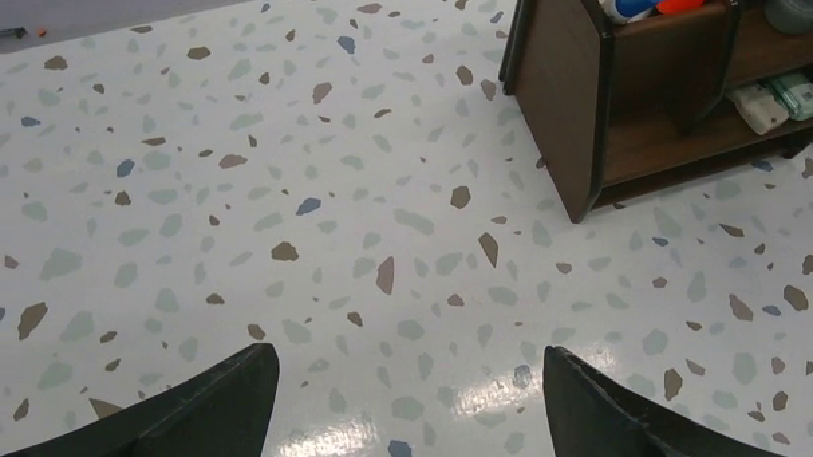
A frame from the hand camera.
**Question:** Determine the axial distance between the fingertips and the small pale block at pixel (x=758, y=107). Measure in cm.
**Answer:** That'd be 22.6 centimeters.

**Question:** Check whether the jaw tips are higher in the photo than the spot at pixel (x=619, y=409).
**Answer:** Yes.

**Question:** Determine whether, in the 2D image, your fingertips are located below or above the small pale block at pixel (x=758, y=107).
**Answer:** In the 2D image, the fingertips are below the small pale block at pixel (x=758, y=107).

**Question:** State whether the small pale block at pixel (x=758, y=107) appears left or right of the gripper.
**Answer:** Easy: right.

